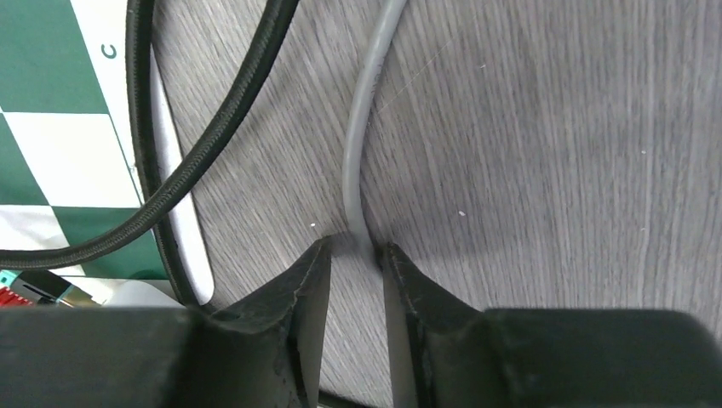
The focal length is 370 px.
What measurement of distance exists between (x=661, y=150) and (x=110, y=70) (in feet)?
0.61

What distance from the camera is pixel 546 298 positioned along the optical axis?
6.38 inches

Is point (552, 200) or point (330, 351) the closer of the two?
point (552, 200)

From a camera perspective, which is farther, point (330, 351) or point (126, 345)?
point (330, 351)

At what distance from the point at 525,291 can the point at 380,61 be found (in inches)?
4.53

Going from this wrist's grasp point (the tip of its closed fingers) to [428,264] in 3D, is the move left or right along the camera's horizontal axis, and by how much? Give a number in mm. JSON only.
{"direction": "right", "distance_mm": 30}

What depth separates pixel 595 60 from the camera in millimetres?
111

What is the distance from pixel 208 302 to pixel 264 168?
76 millimetres

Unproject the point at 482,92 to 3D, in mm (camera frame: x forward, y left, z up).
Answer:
(117, -38, 36)

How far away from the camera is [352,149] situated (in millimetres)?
127

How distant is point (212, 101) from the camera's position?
0.12 meters

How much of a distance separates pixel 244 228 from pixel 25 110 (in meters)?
0.08

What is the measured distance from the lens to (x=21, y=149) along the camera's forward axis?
0.13 meters

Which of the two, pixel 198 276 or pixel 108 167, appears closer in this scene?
pixel 108 167

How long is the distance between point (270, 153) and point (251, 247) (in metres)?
0.04

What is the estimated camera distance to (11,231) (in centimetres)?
15.1

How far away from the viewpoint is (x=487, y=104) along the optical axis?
119 mm

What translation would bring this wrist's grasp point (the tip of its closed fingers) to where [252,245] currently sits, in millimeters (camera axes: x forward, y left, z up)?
(2, 43, 0)

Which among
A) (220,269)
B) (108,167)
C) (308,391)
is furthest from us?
(220,269)

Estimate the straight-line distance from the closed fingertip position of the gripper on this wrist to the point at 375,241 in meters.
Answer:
0.008

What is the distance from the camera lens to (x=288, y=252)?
0.15 metres

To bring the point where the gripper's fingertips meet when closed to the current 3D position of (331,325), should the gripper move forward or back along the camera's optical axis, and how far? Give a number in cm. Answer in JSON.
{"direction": "forward", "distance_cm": 2.6}

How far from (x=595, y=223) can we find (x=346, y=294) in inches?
4.15

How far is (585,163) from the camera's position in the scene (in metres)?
0.13

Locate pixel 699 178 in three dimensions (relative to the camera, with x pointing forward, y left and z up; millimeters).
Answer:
(130, -120, 9)

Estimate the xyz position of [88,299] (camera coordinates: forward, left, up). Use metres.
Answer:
(0.158, 0.119, -0.041)

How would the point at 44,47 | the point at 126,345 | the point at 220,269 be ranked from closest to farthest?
1. the point at 126,345
2. the point at 44,47
3. the point at 220,269
